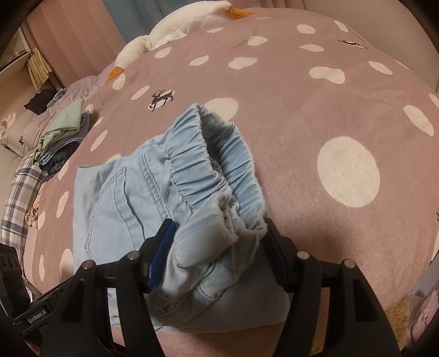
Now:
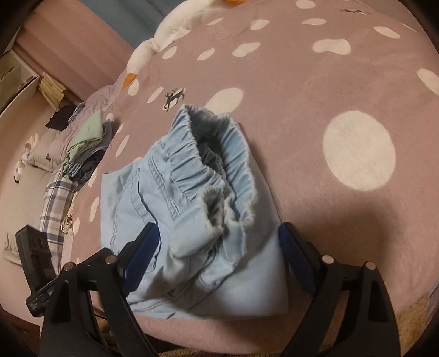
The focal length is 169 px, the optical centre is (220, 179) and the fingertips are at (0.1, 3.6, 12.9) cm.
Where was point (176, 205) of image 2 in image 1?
[169, 210]
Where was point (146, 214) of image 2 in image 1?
[131, 218]
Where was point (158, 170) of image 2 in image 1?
[150, 171]
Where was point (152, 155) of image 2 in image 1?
[144, 153]
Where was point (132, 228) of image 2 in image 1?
[111, 233]
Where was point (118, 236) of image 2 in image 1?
[94, 240]
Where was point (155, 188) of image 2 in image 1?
[144, 190]
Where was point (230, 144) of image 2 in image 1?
[232, 153]
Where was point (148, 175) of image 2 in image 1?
[137, 175]
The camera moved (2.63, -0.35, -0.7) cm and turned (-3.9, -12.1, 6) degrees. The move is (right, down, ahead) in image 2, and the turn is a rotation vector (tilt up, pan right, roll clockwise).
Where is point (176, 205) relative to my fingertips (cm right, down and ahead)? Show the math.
Match in image 1: (169, 210)
Lens distortion: small
Corrected for the turn = (169, 210) rotated by (3.9, 12.1, -6) degrees = (209, 200)
Parallax in x = 209 − 176 = 33 px
Pixels from centre = 209 − 220 = -11 px
Depth = (focal length × move right − pixels from centre × move ahead) / parallax = (169 × 2.63 − (-11) × (-0.7)) / 33 = (444.47 − 7.7) / 33 = 436.77 / 33 = 13.2 cm
Right of the camera = (x − centre x) × depth / focal length = (176 − 220) × 13.2 / 169 = -3.4 cm
Down from the camera = (y − centre y) × depth / focal length = (205 − 179) × 13.2 / 169 = 2.0 cm
Offset = (right, down, depth) − fingertips = (-3.4, 2.0, 13.2) − (0.1, 3.6, 12.9) = (-3.5, -1.6, 0.3) cm
Between the fingers? maybe
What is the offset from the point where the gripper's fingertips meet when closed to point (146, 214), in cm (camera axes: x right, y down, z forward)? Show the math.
Match in image 1: (131, 218)
Lens distortion: too large to triangulate
Depth ≈ 14.6 cm
Right of the camera ≈ -6.9 cm
Down from the camera ≈ 3.2 cm
Offset = (right, down, depth) − fingertips = (-6.9, 3.2, 14.6) − (0.1, 3.6, 12.9) = (-7.0, -0.4, 1.7) cm
Between the fingers? no
